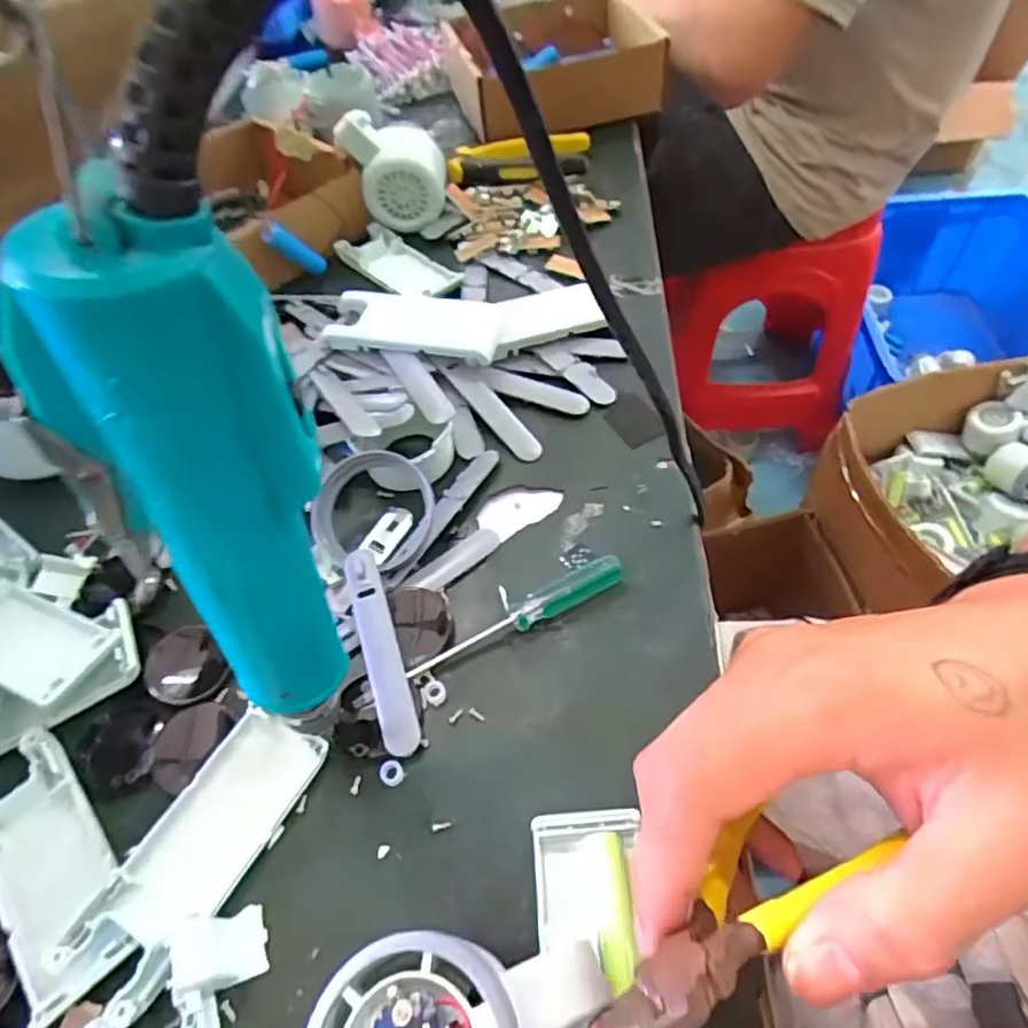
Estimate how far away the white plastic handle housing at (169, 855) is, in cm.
24.8
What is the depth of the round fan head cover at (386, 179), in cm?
47.4
